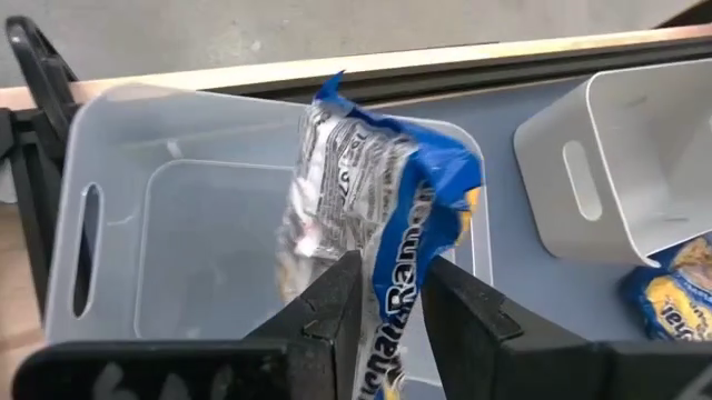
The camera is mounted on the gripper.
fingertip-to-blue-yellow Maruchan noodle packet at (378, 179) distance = 2.7 cm
